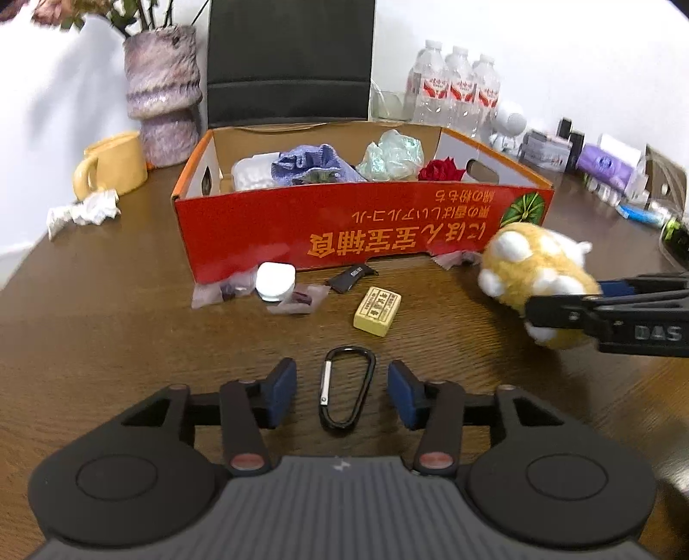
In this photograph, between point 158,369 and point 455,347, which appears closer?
point 158,369

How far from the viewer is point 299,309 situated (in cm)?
20.6

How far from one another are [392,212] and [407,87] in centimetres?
48.2

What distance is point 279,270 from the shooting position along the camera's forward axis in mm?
219

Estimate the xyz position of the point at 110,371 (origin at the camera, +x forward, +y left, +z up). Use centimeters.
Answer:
(15.8, 14.6, -5.2)

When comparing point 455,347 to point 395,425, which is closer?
point 395,425

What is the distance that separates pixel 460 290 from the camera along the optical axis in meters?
0.236

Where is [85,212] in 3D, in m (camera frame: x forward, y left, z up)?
(0.295, 0.318, 0.094)

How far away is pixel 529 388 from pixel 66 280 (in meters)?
0.384

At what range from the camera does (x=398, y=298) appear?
206 millimetres

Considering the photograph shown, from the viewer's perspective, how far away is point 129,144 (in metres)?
0.341

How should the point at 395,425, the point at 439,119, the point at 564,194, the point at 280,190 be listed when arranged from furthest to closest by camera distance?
the point at 439,119
the point at 564,194
the point at 280,190
the point at 395,425

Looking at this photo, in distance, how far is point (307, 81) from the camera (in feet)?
1.362

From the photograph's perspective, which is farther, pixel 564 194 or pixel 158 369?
pixel 564 194

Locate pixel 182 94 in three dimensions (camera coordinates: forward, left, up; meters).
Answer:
(0.386, 0.248, 0.299)

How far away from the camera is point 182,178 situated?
20.1 cm

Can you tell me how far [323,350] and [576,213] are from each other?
0.476m

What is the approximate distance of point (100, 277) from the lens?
22.7 cm

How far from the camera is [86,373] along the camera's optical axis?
153mm

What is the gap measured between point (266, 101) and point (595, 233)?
533mm

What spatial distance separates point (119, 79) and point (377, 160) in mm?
531

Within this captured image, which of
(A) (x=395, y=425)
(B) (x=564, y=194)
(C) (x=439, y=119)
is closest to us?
(A) (x=395, y=425)

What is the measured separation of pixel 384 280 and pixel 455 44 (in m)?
0.589
